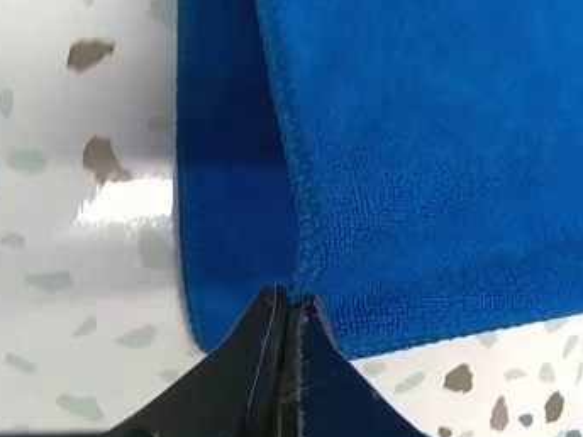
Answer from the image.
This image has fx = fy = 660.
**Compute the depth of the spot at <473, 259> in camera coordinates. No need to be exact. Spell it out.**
Eighteen centimetres

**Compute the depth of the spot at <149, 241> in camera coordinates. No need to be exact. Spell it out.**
Twenty-four centimetres

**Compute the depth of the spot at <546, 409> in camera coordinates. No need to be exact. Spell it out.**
Thirty-six centimetres

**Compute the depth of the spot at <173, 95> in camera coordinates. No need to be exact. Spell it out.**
Twenty-two centimetres

